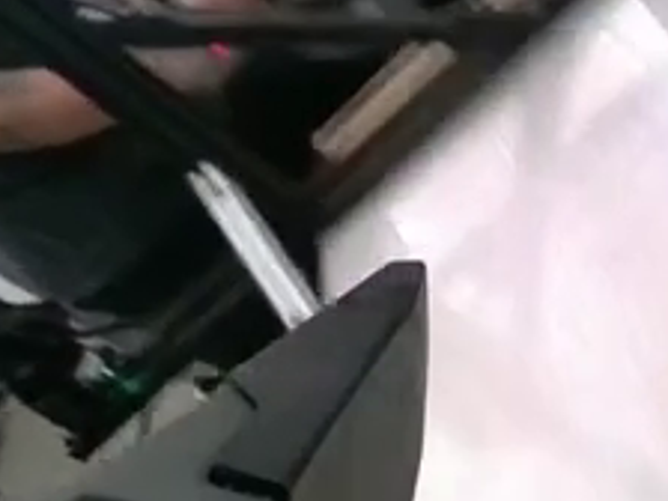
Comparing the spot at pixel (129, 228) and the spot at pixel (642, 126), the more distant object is the spot at pixel (129, 228).
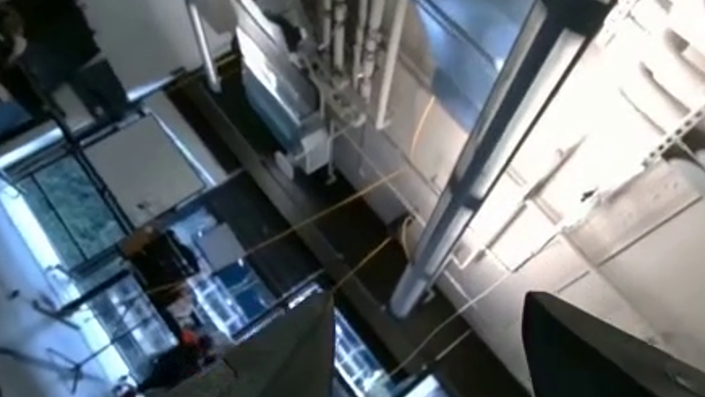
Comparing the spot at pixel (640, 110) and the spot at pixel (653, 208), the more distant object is the spot at pixel (653, 208).
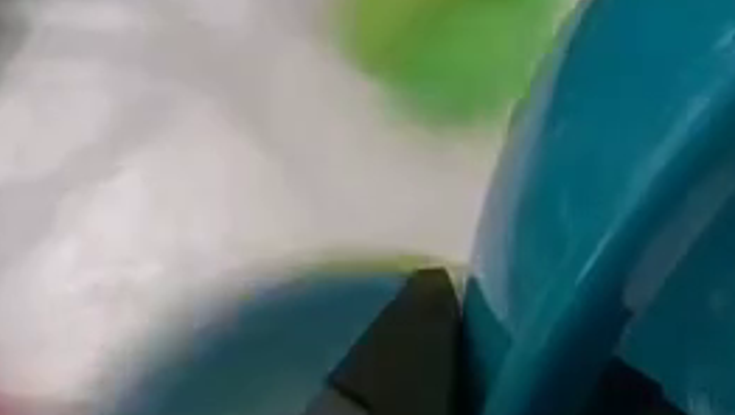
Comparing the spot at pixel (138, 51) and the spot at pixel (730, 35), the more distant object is the spot at pixel (138, 51).
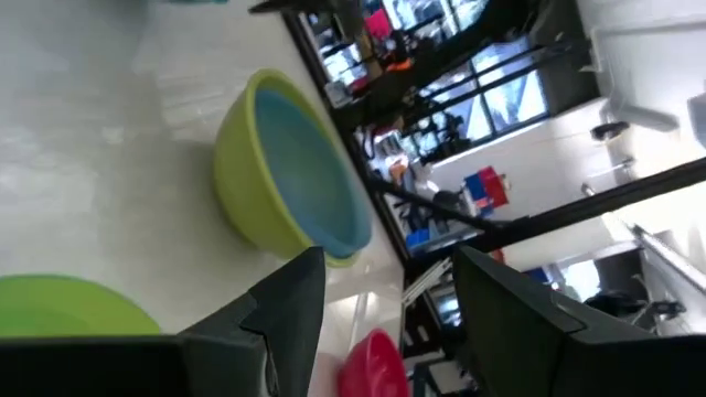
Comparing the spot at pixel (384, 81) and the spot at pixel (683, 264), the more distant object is the spot at pixel (683, 264).
